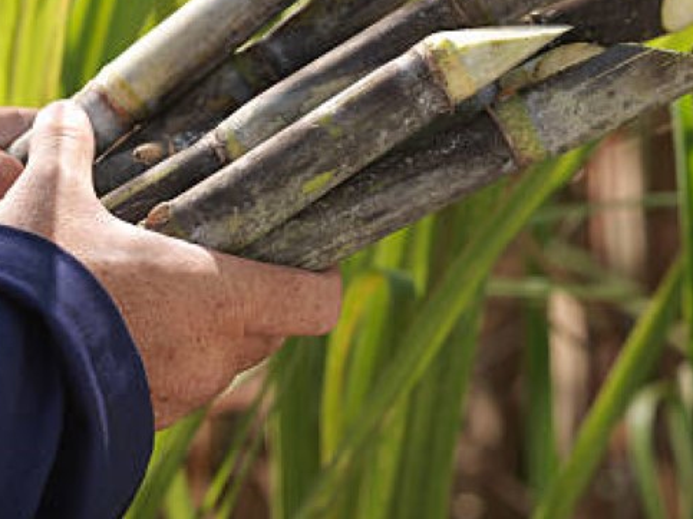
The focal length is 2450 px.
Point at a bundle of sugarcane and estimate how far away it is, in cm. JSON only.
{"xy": [372, 52], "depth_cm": 116.3}
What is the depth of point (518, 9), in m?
1.14
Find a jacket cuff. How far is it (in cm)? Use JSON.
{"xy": [69, 327], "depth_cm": 104.0}
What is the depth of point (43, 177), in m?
1.13
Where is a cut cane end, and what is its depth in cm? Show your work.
Position in the image: (484, 55)
Edge pixels: (435, 69), (568, 29)
Size in pixels = √((568 - 435)² + (69 - 29)²) = 139 px
Physical size ≈ 6.1 cm
Distance from the camera = focal length · physical size / size in pixels = 2450 · 6.1 / 139 = 107.5 cm
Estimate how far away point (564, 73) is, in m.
1.12
